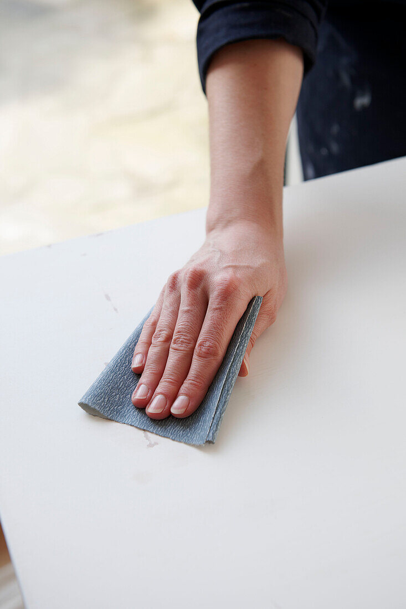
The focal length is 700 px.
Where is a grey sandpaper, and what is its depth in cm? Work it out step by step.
Location: (171, 427)
Opposite edges: (86, 411), (240, 367)
Apparent span = sqrt((240 - 86)**2 + (411 - 367)**2) = 160 px
Real span ~ 11.5 cm
Depth = focal length * real span / apparent span = 700 * 11.5 / 160 = 50.3 cm
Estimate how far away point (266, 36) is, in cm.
62.7
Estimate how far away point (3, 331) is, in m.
0.58
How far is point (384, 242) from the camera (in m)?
0.64
